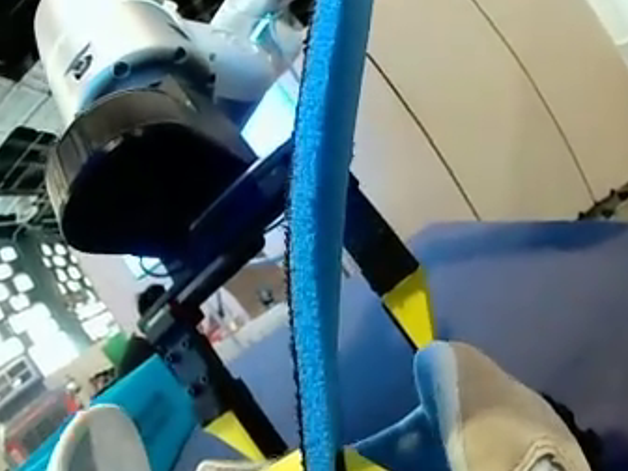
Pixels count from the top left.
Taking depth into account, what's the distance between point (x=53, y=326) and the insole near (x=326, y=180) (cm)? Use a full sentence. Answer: Point (x=53, y=326) and the insole near (x=326, y=180) sit about 705.5 cm from each other.
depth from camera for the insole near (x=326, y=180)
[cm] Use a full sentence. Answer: From the viewpoint of this photo, the insole near (x=326, y=180) is 7.2 cm away.
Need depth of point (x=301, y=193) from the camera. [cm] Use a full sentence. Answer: Along the camera's viewing axis, point (x=301, y=193) is 7.2 cm out.
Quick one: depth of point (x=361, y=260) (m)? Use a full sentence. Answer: The depth of point (x=361, y=260) is 0.154 m.
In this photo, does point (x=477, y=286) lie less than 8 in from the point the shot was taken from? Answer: no
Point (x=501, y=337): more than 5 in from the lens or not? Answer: yes
